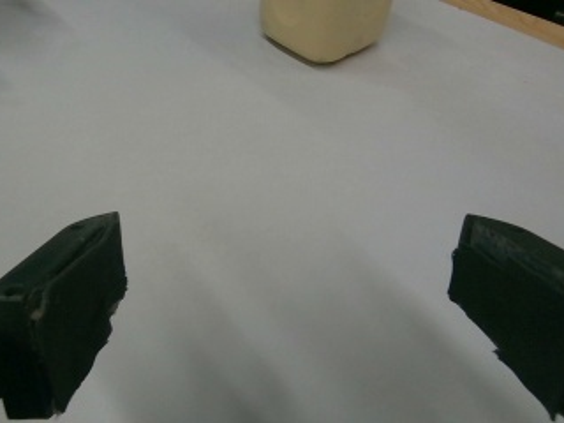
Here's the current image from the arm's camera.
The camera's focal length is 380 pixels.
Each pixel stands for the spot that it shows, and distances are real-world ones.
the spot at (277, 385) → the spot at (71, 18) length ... 0.35 m
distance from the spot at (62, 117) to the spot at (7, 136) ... 0.03 m
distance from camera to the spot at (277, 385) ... 0.15 m
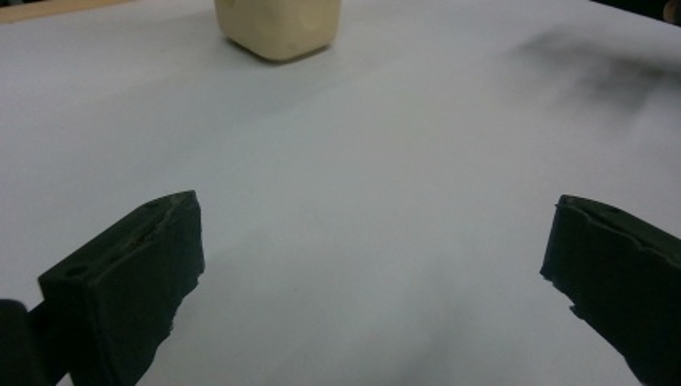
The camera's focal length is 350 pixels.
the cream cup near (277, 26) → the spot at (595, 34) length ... 0.38 m
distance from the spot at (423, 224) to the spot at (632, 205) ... 0.13 m
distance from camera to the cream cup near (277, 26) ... 0.25 m
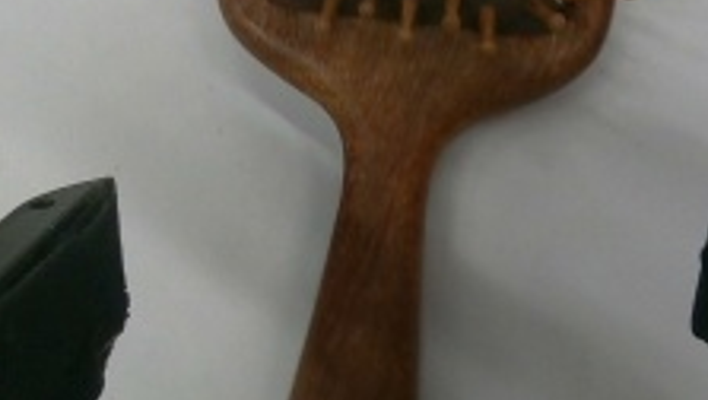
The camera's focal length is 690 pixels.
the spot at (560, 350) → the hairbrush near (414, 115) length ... 0.06 m
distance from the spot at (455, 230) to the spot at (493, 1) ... 0.05 m
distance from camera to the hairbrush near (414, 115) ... 0.13 m
